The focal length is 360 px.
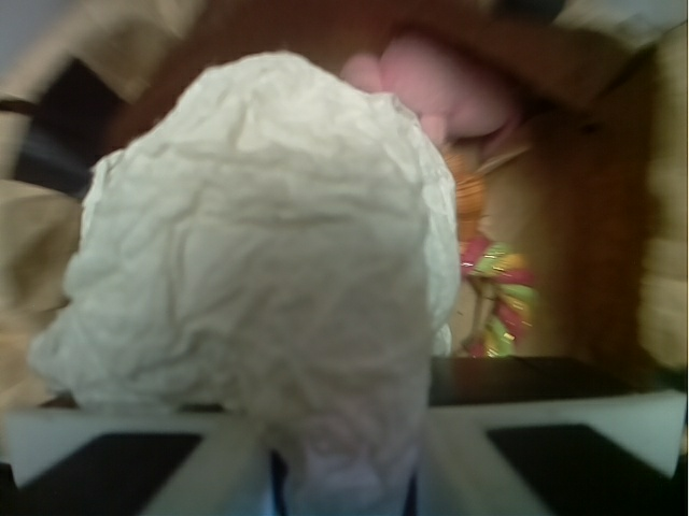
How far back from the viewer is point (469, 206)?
0.17 m

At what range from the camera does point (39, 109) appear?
0.292 feet

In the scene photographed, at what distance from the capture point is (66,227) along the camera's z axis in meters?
0.11

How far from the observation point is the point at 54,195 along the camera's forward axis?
99 millimetres

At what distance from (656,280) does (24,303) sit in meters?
0.19

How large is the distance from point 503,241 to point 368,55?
4.70 inches

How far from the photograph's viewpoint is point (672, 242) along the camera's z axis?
0.307ft

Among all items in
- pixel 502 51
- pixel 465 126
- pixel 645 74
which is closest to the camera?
pixel 645 74

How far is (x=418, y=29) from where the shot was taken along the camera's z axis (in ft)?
0.50

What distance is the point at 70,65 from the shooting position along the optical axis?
0.09 m

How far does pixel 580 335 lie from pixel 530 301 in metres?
0.03

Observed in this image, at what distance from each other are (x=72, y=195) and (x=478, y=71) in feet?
0.55

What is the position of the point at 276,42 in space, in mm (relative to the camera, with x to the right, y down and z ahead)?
(-23, -101, 158)

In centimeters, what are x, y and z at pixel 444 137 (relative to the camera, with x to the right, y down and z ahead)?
(5.4, -5.9, 16.3)

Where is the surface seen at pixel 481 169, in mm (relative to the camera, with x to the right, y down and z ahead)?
(78, -48, 178)

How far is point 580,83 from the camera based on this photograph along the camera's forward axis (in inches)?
4.42

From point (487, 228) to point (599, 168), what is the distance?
0.06 m

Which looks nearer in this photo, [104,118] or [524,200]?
[104,118]

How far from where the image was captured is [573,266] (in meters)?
0.18

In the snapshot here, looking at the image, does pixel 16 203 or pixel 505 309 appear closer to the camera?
pixel 16 203

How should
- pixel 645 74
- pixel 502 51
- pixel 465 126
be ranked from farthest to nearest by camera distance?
1. pixel 465 126
2. pixel 502 51
3. pixel 645 74

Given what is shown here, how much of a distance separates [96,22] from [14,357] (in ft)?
0.33
